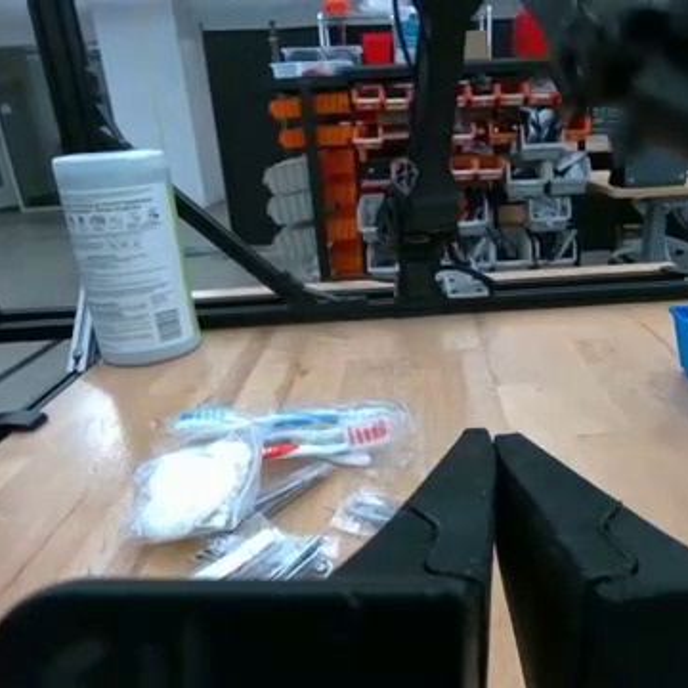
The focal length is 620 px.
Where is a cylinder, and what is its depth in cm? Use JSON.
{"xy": [115, 190], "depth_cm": 58.1}
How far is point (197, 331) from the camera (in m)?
0.69
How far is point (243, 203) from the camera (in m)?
3.56
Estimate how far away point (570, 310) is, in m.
0.74
